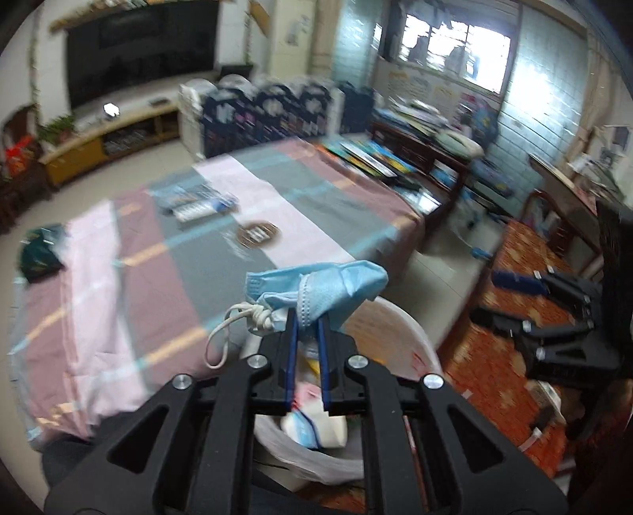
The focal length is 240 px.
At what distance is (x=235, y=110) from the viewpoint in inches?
55.08

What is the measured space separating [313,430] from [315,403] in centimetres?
4.4

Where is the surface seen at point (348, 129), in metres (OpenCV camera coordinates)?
(0.406, -1.217, 2.126)

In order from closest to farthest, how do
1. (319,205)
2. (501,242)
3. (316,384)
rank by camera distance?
(316,384)
(319,205)
(501,242)

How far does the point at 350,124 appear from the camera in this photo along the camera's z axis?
209.5 cm

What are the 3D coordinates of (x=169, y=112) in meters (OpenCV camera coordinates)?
(-1.300, -1.351, 1.755)

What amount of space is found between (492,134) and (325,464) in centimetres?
194.8

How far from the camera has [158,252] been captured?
0.404m

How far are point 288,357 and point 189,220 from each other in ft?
1.551

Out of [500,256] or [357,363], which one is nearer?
[357,363]

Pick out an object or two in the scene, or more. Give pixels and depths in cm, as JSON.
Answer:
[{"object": "face mask", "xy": [317, 287], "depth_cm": 11.9}, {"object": "white waste basket", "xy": [400, 329], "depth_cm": 36.2}]

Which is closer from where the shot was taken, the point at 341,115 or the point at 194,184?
the point at 194,184

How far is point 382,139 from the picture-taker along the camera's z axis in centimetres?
108.7

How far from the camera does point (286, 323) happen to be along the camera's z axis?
0.105 meters

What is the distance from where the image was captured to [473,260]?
122.8cm

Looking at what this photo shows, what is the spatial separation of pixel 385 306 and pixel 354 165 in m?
0.481

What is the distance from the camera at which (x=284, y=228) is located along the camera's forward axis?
19.24 inches

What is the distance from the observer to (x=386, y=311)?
0.369 meters
